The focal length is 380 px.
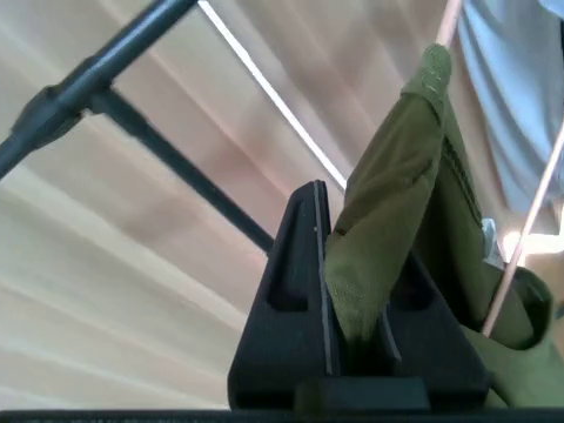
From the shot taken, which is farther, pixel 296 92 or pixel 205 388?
pixel 205 388

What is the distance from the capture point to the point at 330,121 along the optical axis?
672mm

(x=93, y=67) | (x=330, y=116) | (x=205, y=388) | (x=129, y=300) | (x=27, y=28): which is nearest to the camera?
(x=93, y=67)

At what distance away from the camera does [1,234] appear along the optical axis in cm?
71.2

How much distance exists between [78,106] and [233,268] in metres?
0.634

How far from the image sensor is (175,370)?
3.474 feet

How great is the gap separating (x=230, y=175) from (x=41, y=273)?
16.38 inches

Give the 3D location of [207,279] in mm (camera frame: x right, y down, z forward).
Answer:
(-167, 152, 879)

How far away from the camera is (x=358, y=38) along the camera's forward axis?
617 mm

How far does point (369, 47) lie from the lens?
2.059ft

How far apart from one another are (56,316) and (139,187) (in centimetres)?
36.3

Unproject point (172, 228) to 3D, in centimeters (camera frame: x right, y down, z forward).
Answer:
(-22.3, 3.4, 79.9)

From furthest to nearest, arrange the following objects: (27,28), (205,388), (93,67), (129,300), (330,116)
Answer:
(205,388)
(129,300)
(330,116)
(27,28)
(93,67)

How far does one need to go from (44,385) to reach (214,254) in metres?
0.567

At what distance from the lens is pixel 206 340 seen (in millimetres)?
1019

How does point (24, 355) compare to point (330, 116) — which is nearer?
point (330, 116)

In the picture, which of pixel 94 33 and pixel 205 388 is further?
pixel 205 388

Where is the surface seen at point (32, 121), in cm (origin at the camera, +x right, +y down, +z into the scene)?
(-19.8, -7.2, 31.6)

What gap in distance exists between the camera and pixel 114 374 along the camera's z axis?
101.0 cm

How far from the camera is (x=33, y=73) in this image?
1.833 ft

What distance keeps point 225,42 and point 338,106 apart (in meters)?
0.219

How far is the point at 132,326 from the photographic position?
3.012ft

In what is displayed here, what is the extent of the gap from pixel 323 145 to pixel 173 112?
0.882 feet
